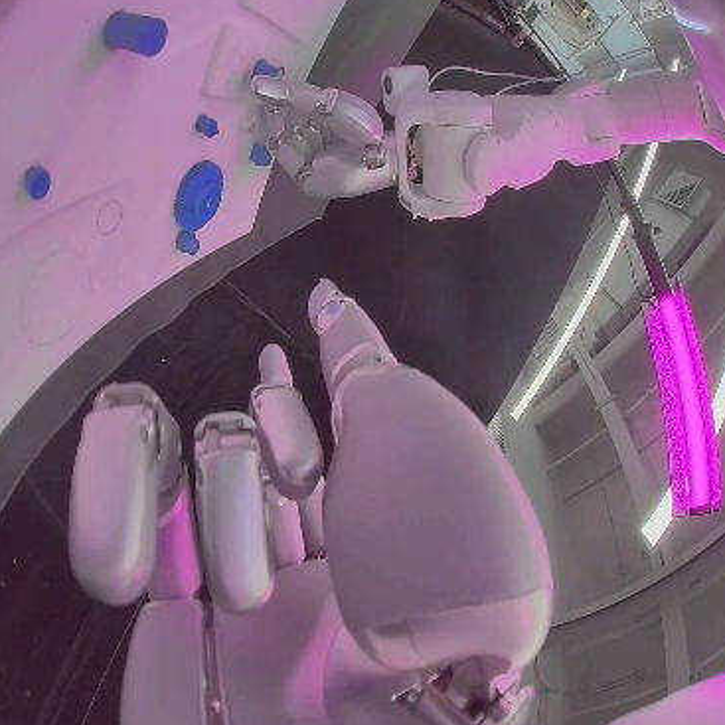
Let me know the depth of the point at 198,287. 33.4 centimetres
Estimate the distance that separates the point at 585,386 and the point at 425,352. 234.7 centimetres
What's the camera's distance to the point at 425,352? 113.6 centimetres
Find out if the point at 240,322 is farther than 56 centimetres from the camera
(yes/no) Yes
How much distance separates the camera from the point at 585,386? 223.4 centimetres
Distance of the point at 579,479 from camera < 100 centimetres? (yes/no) No
